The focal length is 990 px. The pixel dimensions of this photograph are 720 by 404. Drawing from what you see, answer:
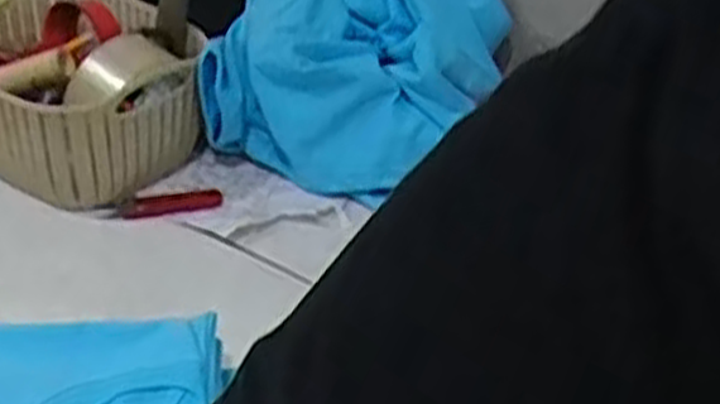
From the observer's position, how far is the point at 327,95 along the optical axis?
2.644 feet

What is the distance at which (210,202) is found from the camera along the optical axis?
0.83 m

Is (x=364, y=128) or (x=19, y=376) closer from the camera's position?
(x=19, y=376)

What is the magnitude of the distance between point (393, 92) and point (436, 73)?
0.04 meters

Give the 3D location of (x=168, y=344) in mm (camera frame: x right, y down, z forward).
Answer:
(-119, 88, 627)

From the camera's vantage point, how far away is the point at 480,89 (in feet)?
2.78

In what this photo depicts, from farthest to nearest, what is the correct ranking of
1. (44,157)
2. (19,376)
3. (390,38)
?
1. (390,38)
2. (44,157)
3. (19,376)

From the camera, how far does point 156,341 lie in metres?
0.63

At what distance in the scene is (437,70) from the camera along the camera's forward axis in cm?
81.8

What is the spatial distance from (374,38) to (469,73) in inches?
3.66

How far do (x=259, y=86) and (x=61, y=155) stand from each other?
0.17m

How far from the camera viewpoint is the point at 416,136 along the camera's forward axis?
2.725 ft

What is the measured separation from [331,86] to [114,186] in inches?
7.71

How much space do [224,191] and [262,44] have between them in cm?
13.1

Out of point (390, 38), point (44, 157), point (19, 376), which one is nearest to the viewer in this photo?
point (19, 376)

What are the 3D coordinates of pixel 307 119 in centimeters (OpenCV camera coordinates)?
(-4.3, -6.8, 82.2)

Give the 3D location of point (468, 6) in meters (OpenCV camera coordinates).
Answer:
(0.095, -0.172, 0.869)

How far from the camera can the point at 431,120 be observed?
83.1cm

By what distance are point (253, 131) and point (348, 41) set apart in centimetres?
11.3

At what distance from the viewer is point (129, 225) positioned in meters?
0.81

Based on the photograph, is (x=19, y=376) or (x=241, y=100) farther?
(x=241, y=100)

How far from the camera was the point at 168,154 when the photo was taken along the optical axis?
34.12 inches

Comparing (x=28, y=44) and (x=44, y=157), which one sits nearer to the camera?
(x=44, y=157)
